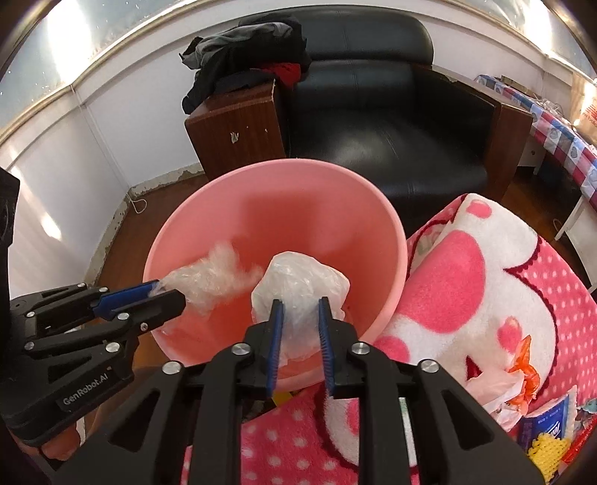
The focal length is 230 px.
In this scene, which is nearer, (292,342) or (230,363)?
(230,363)

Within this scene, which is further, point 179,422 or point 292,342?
point 292,342

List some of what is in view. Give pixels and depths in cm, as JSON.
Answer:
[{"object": "black leather armchair", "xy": [377, 123], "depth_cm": 64.0}, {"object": "white plastic bag", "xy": [298, 280], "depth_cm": 12.0}]

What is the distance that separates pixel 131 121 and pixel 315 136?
112.6cm

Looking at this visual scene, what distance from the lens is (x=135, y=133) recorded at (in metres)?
0.977

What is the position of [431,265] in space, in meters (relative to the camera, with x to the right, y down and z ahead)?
(0.108, 0.016, 0.166)

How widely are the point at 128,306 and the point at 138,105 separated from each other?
1354 mm

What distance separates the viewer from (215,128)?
0.374 meters

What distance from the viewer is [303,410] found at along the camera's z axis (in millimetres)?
115

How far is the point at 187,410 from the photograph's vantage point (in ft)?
0.181

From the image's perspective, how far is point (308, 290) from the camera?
0.119 metres

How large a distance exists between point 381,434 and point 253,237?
0.270 m

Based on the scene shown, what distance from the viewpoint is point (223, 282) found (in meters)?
0.171

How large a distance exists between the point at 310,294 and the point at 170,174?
1476 millimetres

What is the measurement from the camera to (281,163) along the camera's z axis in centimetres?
23.7

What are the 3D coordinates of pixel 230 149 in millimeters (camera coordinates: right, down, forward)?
(-139, -192, 417)

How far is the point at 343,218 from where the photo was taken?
0.242 meters

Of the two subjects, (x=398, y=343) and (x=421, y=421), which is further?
(x=398, y=343)
